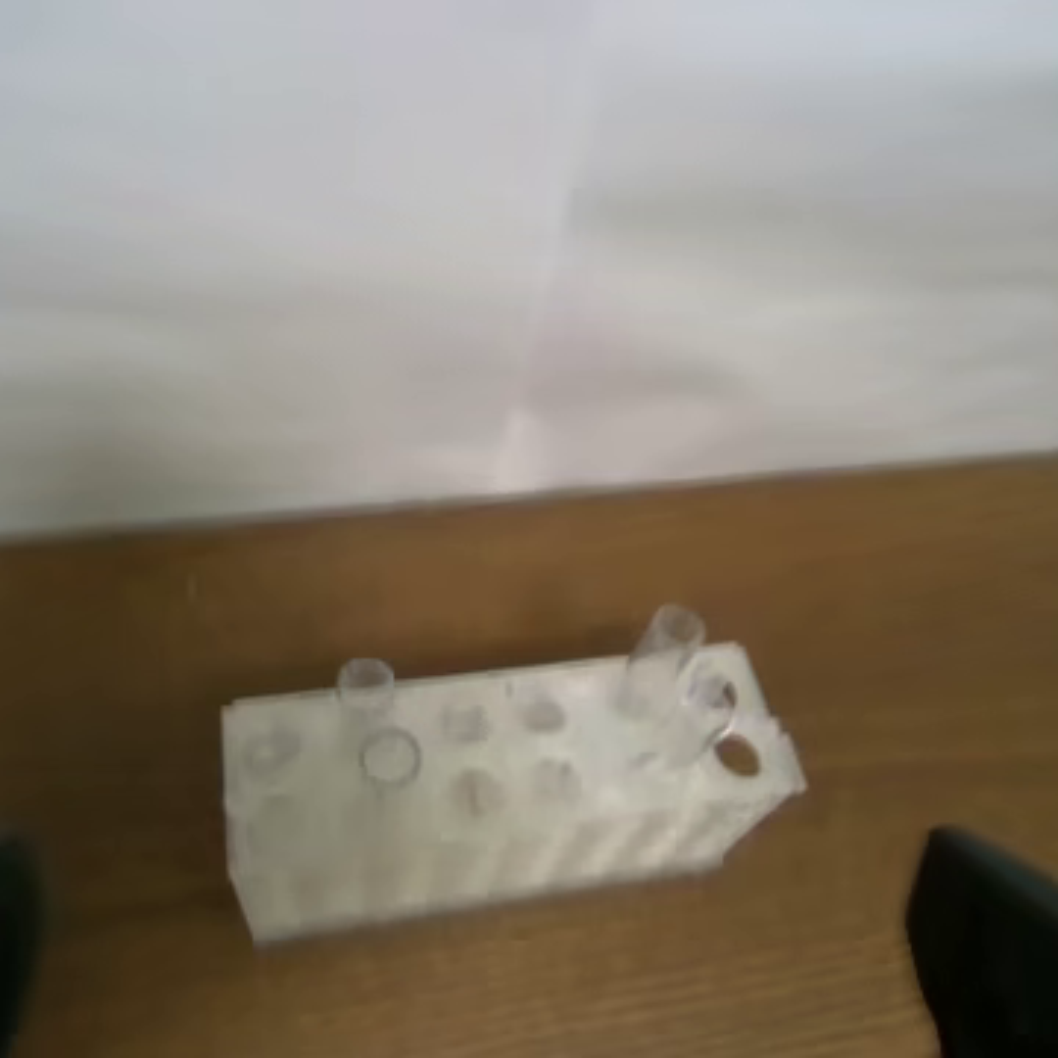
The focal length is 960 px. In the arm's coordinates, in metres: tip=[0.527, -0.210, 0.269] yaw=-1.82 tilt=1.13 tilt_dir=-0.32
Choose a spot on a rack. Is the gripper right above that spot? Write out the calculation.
Rack: pixel (504, 800)
Where the gripper would land: below the image
Offset right in the image ~ 0.027 m
Offset up in the image ~ 0.085 m
Image right, in the arm's axes = (cos(yaw), sin(yaw)) = (cos(-1.82), sin(-1.82)) = (-0.247, -0.969)
Image up, in the arm's axes = (-sin(yaw), cos(yaw)) = (0.969, -0.247)
Move = offset right * image right + offset up * image up = 0.027 * (-0.247, -0.969) + 0.085 * (0.969, -0.247) = (0.076, -0.047) m
New position = tip + move = (0.527, -0.210) + (0.076, -0.047) = (0.603, -0.257) m
Distance to move = sqrt(0.076**2 + (-0.047)**2) = 0.089 m
Lined up (within 0.02 m)? 0.089 >= 0.02, so no
